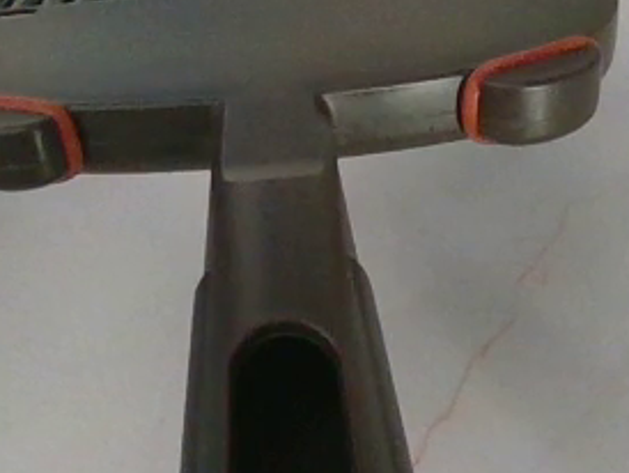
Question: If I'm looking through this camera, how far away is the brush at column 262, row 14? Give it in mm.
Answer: I'd say 174 mm.

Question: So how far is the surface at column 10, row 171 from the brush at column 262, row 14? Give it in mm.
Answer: Around 55 mm.

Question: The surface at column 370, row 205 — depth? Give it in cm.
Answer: Around 32.0 cm.

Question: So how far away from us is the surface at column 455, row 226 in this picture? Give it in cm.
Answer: 30.0 cm from the camera.

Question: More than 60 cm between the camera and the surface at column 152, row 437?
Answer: no

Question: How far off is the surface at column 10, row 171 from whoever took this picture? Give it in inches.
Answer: Roughly 6.1 in from the viewpoint.

